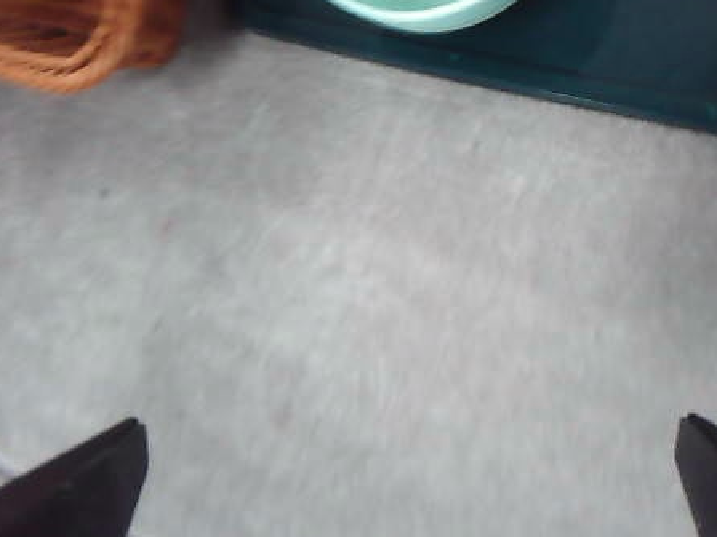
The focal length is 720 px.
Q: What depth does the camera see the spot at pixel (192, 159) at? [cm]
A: 36.6cm
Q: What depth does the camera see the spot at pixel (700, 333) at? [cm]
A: 26.9cm
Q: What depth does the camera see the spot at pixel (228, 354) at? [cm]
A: 34.9cm
